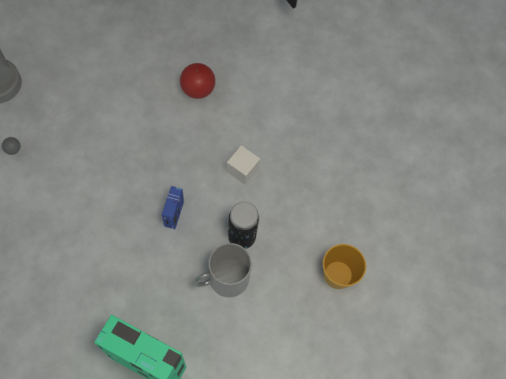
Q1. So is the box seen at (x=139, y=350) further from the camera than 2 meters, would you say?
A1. No

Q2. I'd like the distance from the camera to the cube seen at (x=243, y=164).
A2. Approx. 1.50 meters

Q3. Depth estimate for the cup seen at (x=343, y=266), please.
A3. Approx. 1.47 meters

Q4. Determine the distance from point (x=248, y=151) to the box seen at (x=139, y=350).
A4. Approx. 0.52 meters

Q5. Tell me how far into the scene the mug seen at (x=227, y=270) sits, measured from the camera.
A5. Approx. 1.46 meters

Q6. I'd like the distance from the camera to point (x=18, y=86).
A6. Approx. 1.59 meters

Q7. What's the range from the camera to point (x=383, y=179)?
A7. Approx. 1.56 meters

